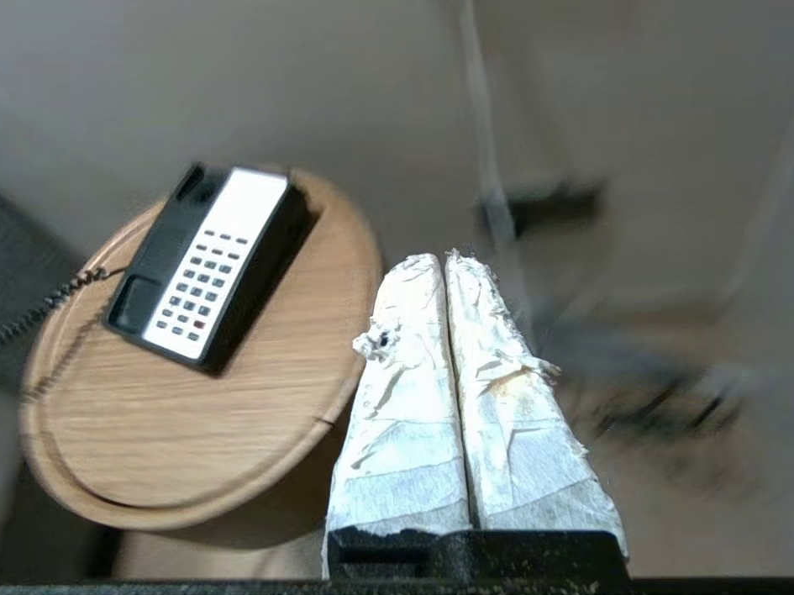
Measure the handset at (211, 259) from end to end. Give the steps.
Physical span ~ 20.7 cm
Opposite edges: (156, 351), (264, 172)
Apparent span = sqrt((264 - 156)**2 + (351 - 172)**2) = 209 px
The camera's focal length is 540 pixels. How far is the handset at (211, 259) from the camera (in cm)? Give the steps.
Depth = focal length * physical span / apparent span = 540 * 20.7 / 209 = 53.5 cm
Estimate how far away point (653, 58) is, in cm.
54.6
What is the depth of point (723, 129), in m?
0.616
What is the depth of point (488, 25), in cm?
53.2
